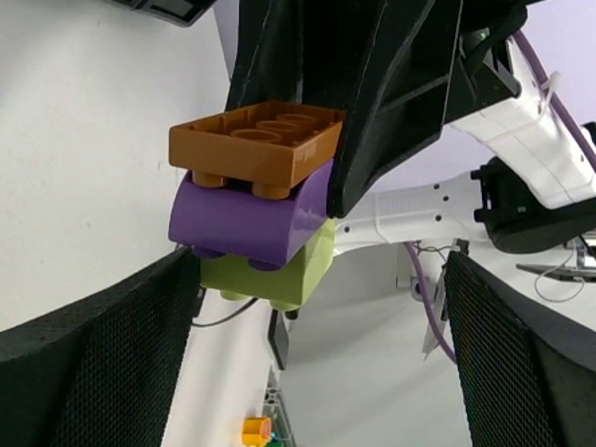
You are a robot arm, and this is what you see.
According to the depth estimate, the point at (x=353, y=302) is 1389 mm from the camera.
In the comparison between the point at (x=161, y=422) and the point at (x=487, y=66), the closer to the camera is the point at (x=161, y=422).
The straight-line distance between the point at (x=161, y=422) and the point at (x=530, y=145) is 362 mm.
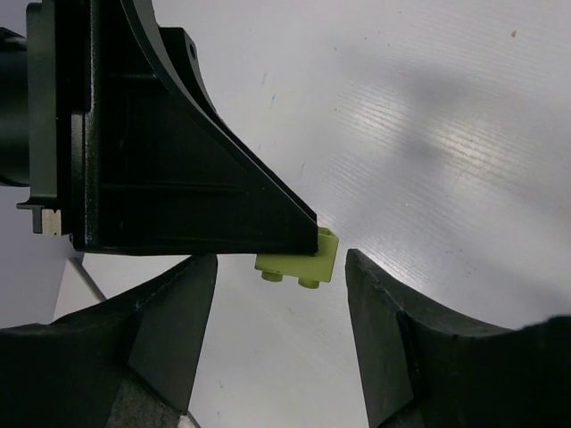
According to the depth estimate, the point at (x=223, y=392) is 442 mm from the camera.
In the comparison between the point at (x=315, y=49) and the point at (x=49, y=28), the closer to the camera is the point at (x=49, y=28).
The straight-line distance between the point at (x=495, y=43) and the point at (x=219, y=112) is 291 mm.
